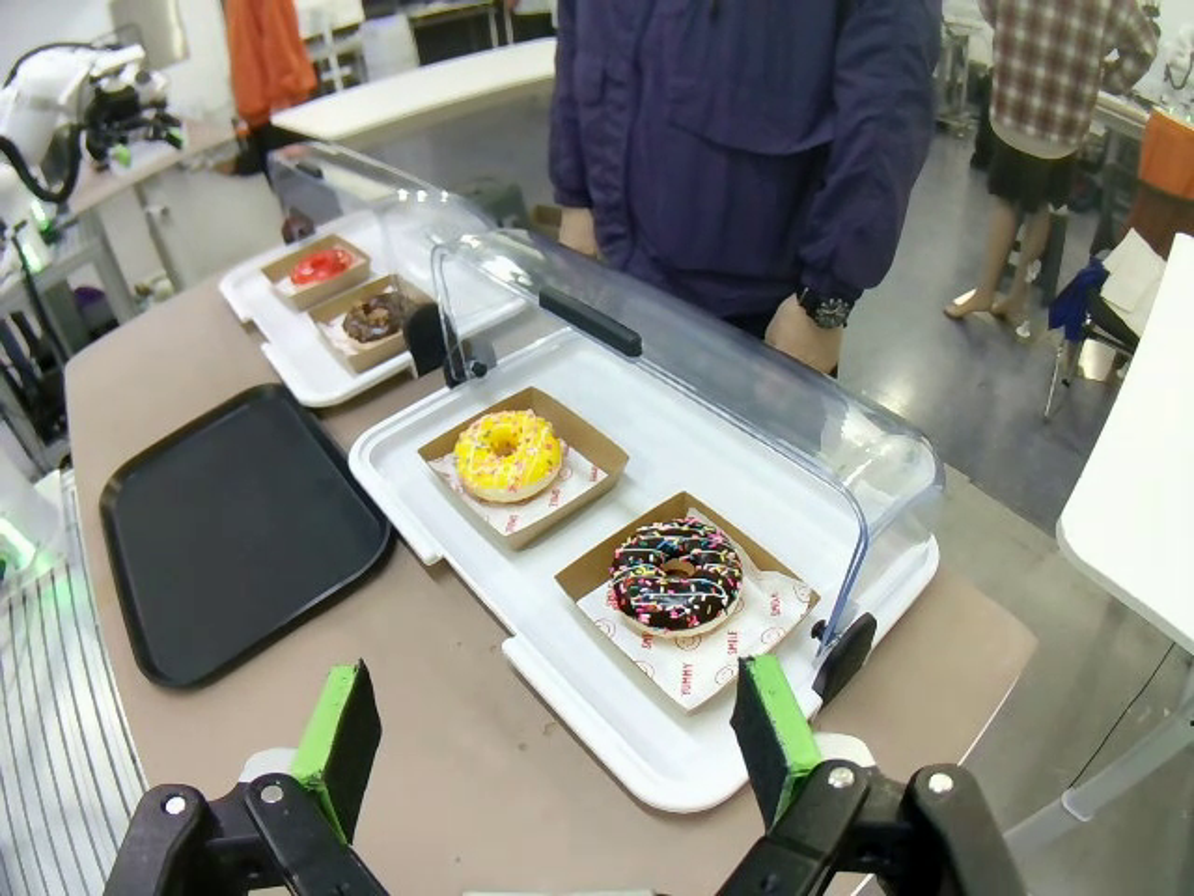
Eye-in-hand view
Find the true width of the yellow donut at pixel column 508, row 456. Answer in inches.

3.6 inches

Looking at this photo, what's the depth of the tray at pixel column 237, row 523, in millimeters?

576 millimeters

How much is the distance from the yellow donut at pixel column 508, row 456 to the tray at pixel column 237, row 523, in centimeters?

27.4 centimeters

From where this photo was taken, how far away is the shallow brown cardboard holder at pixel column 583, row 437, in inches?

23.4 inches

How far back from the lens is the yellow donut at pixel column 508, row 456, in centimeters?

56.5 centimeters

